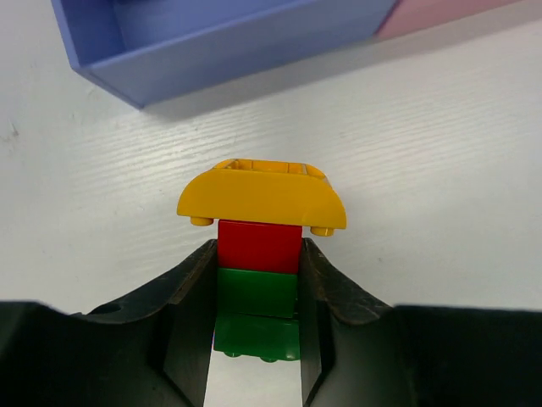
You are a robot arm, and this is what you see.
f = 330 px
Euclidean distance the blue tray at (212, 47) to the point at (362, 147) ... 0.114 metres
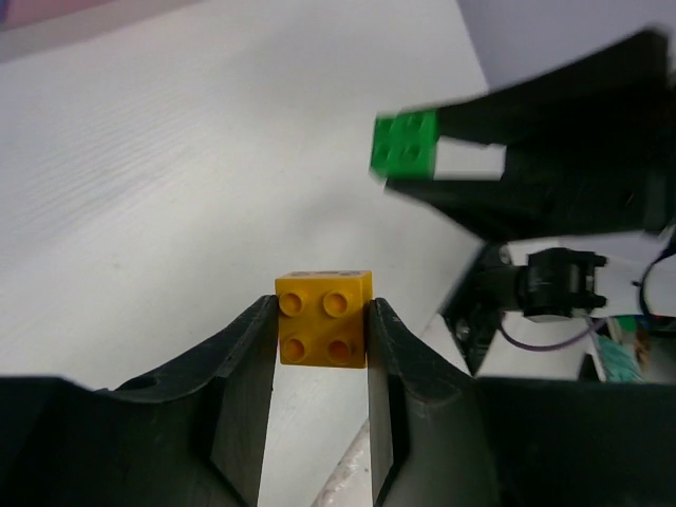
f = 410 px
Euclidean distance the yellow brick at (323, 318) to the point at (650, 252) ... 0.809 metres
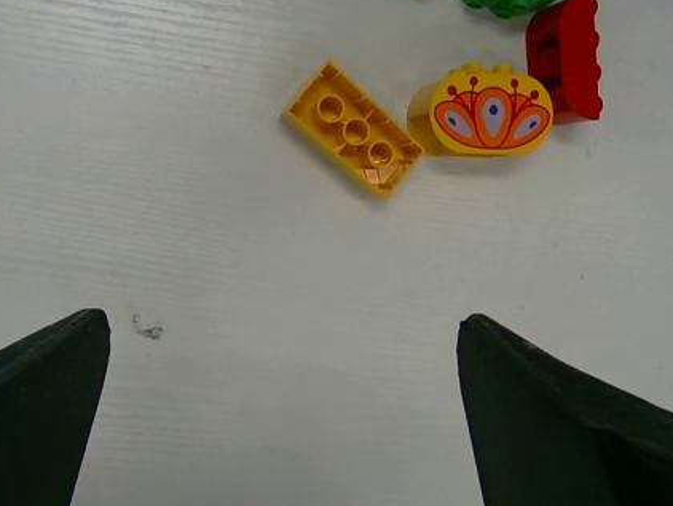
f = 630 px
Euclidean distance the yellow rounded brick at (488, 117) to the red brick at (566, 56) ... 0.050 metres
